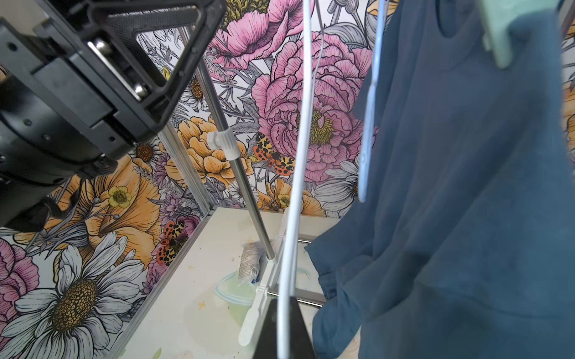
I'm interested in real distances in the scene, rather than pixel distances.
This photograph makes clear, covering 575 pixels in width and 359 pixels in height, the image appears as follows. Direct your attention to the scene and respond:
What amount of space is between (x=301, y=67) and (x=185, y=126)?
1.397 ft

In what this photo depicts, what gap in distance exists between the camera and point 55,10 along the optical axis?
0.084 metres

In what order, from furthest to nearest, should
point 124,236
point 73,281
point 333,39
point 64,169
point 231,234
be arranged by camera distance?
point 231,234
point 124,236
point 73,281
point 333,39
point 64,169

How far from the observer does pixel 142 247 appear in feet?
2.080

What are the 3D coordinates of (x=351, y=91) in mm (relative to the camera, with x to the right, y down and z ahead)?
(141, -180, 474)

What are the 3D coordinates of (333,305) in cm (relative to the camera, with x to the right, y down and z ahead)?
(10.0, 25.7, 45.2)

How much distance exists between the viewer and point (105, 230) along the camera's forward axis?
21.09 inches

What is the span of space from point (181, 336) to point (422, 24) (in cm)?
71.4

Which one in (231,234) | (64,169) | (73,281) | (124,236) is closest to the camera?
(64,169)

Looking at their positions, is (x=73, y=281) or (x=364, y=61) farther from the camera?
(x=73, y=281)

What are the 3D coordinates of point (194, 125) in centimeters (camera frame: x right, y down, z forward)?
(-29.6, -15.8, 66.6)

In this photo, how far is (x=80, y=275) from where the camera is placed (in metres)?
0.486

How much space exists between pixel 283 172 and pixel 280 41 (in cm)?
33.6

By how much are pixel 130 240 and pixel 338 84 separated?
0.690 m

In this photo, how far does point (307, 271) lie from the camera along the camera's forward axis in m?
0.580

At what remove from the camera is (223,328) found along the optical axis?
501 millimetres

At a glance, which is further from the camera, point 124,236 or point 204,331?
point 124,236

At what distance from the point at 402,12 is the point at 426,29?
0.415ft

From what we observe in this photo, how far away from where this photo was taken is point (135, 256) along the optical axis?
2.013 ft

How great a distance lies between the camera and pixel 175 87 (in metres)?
0.114

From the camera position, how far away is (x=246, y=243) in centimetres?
68.2

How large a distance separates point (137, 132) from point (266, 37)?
440 millimetres
